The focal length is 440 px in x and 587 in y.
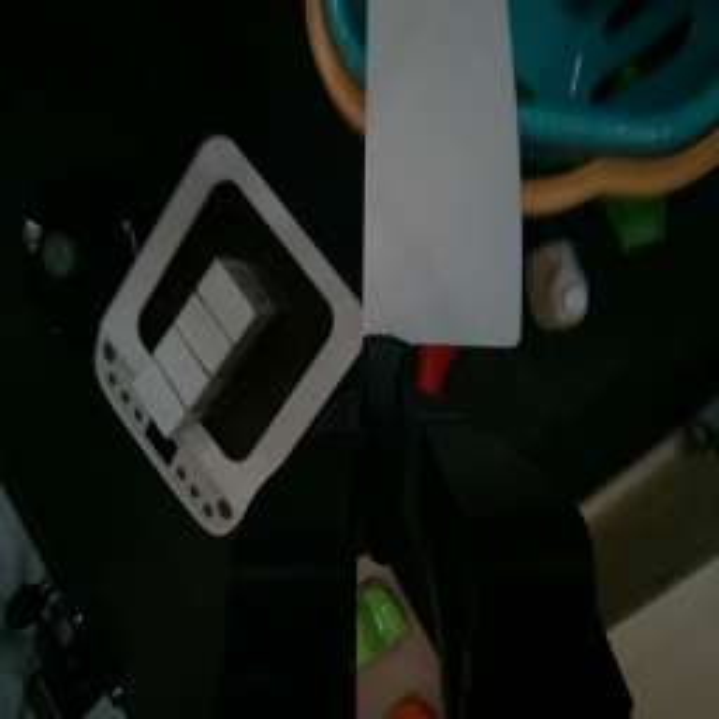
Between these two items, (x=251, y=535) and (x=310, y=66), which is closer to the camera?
(x=251, y=535)

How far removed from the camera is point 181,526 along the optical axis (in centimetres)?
33.5

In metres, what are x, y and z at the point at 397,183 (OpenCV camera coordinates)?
(0.010, -0.036, 0.118)

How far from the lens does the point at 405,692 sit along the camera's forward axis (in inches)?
12.34

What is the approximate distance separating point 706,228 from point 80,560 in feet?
1.558

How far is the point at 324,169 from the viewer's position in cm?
29.2

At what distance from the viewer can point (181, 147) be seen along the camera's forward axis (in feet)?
1.010

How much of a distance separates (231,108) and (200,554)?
0.245m

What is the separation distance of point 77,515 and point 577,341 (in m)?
0.383

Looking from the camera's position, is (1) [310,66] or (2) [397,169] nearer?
(2) [397,169]

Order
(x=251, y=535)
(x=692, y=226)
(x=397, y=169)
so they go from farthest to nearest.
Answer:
(x=692, y=226)
(x=397, y=169)
(x=251, y=535)

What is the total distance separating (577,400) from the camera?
0.928ft

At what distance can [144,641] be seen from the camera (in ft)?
1.134

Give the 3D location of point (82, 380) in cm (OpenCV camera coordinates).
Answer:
(-21.1, 1.1, 33.5)

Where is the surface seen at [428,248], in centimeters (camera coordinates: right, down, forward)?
(1.9, -2.3, 11.8)

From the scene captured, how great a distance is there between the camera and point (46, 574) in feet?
1.155

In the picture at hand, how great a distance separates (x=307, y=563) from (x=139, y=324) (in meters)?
0.287

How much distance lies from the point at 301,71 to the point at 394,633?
29.1 cm

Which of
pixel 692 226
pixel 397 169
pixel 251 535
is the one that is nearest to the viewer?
pixel 251 535

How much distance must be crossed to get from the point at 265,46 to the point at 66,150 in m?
0.163

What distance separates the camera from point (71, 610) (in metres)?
0.350

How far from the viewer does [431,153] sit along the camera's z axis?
0.390ft
